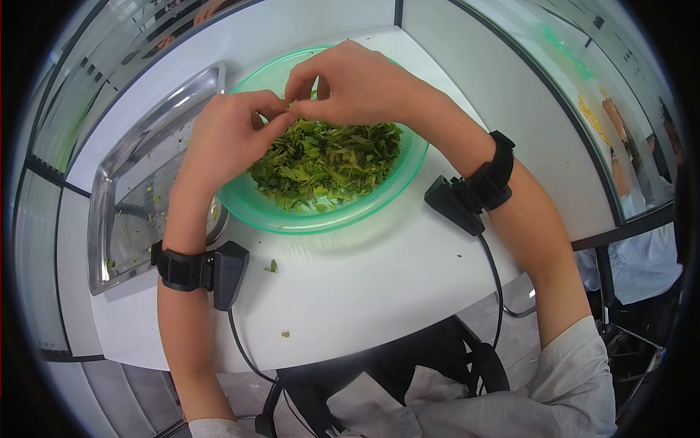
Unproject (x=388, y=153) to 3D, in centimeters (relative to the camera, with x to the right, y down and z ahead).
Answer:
(4.0, -6.3, 22.7)

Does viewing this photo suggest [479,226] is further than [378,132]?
No

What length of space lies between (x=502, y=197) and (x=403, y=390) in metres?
0.36

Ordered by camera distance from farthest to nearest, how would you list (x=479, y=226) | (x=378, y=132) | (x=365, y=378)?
1. (x=365, y=378)
2. (x=378, y=132)
3. (x=479, y=226)

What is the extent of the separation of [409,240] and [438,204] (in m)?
0.05

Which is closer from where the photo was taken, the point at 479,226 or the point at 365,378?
the point at 479,226

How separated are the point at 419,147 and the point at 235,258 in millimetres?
192

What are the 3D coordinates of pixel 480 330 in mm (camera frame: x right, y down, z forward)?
(573, 518, 772)

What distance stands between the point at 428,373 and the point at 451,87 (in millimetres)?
478

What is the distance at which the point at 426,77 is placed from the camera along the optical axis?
11.44 inches

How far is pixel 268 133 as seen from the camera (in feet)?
0.61

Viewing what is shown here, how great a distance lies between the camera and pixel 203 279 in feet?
0.58

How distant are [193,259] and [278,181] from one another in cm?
12.7

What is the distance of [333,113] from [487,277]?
0.781ft

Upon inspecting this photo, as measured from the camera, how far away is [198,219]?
15.7 cm

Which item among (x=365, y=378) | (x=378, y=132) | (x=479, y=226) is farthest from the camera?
(x=365, y=378)

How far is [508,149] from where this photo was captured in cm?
14.7

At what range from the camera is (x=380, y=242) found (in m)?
0.24

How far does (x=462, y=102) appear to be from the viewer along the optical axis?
0.28 meters

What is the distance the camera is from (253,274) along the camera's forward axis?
23.8cm

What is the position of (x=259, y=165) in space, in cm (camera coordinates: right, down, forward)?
(-10.1, -5.4, 22.9)

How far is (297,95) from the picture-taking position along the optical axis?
201 millimetres
